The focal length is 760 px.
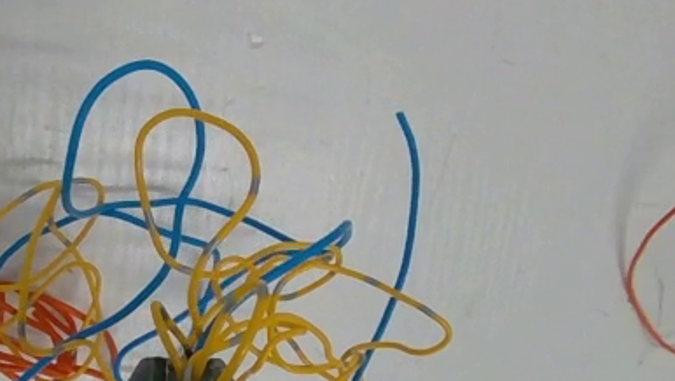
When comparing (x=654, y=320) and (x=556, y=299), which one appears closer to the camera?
(x=556, y=299)

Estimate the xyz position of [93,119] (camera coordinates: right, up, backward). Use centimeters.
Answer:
(-6.5, 1.9, -19.8)

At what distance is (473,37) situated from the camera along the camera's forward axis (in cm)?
25.7

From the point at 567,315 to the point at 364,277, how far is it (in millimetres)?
91

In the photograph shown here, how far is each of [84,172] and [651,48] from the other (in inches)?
8.06

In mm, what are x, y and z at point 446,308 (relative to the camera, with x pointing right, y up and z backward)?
(36, -41, -267)

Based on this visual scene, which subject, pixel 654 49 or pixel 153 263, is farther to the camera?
pixel 654 49

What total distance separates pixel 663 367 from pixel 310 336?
16.6 centimetres

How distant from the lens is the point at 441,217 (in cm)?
26.0

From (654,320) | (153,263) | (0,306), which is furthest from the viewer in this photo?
(654,320)

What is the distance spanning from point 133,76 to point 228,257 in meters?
0.059

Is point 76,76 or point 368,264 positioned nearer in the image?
point 76,76

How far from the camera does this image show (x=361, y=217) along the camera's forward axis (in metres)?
0.244

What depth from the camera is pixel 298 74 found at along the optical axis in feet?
0.745

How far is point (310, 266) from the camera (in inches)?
9.31

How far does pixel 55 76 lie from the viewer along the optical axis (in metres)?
0.191

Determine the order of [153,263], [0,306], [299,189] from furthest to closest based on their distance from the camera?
[299,189] → [153,263] → [0,306]

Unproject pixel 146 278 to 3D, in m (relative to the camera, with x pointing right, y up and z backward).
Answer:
(-0.054, -0.025, -0.210)

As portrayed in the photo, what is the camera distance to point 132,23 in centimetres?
20.0

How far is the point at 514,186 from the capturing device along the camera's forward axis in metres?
0.274

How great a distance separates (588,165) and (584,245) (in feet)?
0.096

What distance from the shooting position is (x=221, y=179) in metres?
0.219

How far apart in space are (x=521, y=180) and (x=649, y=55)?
0.219 feet
